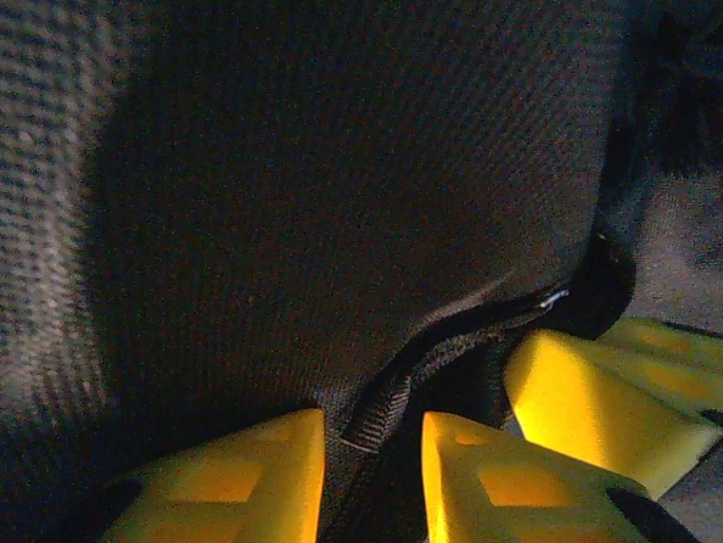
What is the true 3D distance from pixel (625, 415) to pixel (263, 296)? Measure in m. The direct distance between pixel (625, 415) and pixel (263, 296) works out to 0.067 meters.
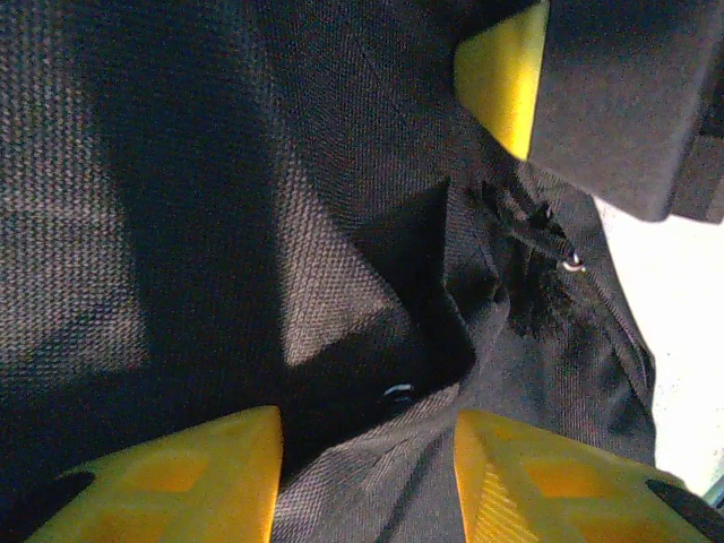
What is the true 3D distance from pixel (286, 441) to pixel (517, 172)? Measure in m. The direct distance between pixel (286, 441) and pixel (517, 172) works out to 0.112 meters.
